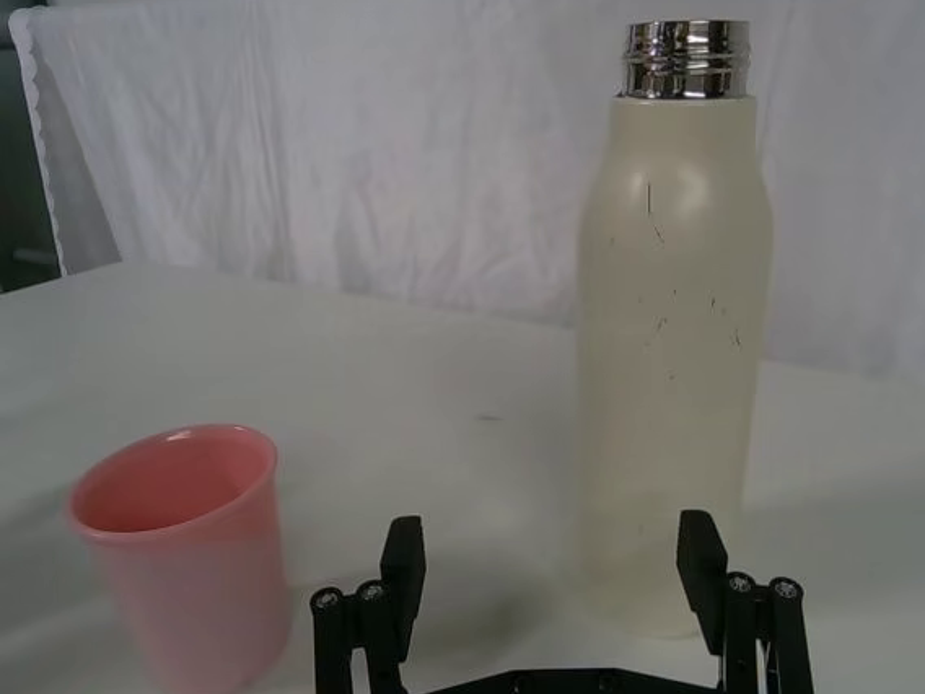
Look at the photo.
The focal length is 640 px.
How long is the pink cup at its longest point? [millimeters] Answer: ~99 millimeters
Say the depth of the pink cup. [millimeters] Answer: ~216 millimeters
